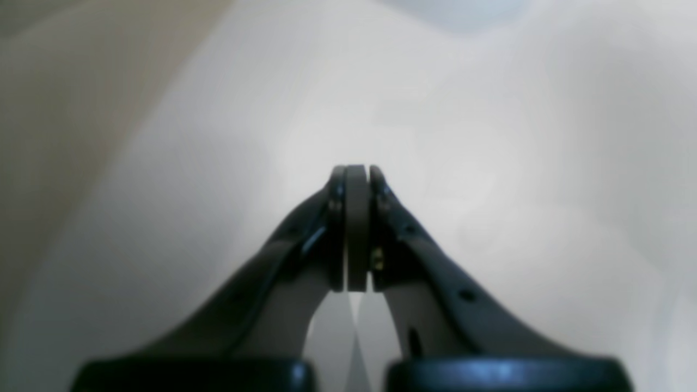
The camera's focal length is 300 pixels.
### The point at (182, 339) is how far from the camera? Reply in plain English.
As far as I can tell, the point at (182, 339) is 2.0 inches from the camera.

### The point at (609, 31) is how far from the camera? Reply in plain English.
As far as I can tell, the point at (609, 31) is 6.7 inches from the camera.

### The point at (127, 48) is how far from the camera? Reply in plain English.
As far as I can tell, the point at (127, 48) is 8.6 inches from the camera.

### The point at (14, 147) is how far from the camera? Reply in plain English.
As far as I can tell, the point at (14, 147) is 8.3 inches from the camera.

### The point at (678, 265) is how far from the camera? Reply in plain English.
As far as I can tell, the point at (678, 265) is 5.4 inches from the camera.

### The point at (611, 19) is how far from the camera? Reply in plain English.
As far as I can tell, the point at (611, 19) is 6.7 inches from the camera.

